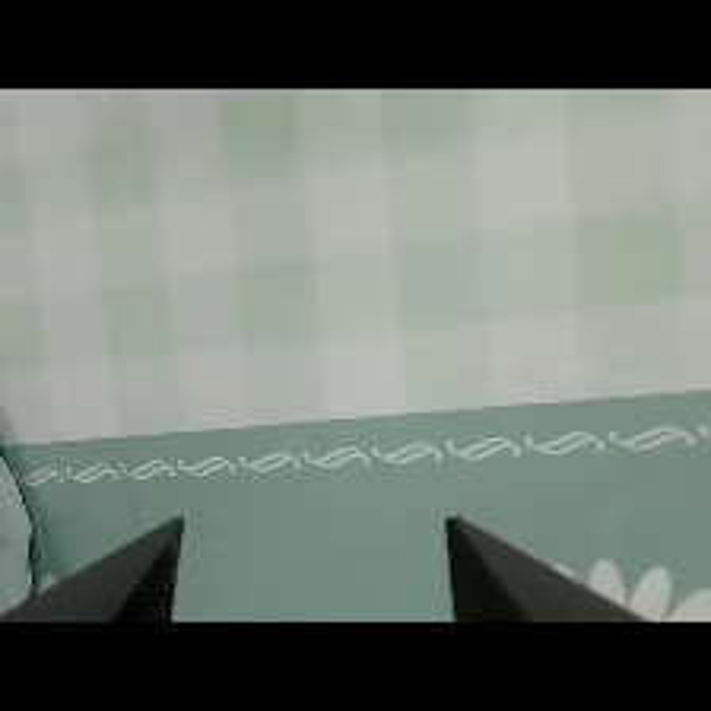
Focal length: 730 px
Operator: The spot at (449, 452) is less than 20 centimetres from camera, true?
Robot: No.
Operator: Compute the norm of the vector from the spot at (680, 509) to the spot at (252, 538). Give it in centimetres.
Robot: Somewhere around 19.9 centimetres.
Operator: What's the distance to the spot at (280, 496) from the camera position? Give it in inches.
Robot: It's roughly 14.5 inches from the lens.
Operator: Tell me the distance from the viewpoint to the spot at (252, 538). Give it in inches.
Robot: About 14.8 inches.
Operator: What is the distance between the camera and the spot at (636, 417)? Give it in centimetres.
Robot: Around 31.4 centimetres.
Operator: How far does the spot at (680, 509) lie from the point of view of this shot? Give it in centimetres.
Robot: Roughly 30.9 centimetres.
